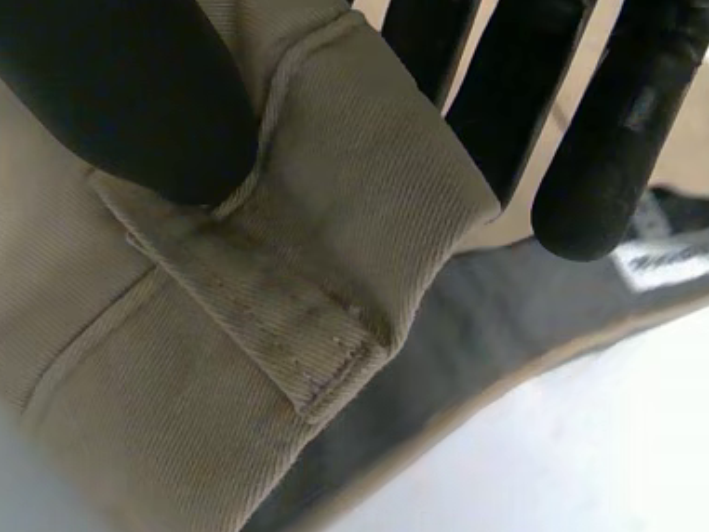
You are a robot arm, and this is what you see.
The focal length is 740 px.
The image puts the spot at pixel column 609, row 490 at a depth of 18.5 centimeters.
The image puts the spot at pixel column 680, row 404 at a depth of 21.6 centimeters.
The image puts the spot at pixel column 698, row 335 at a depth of 24.0 centimeters.
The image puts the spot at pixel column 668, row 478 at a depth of 19.7 centimeters.
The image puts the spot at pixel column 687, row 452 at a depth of 20.6 centimeters.
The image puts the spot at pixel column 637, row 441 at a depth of 19.9 centimeters.
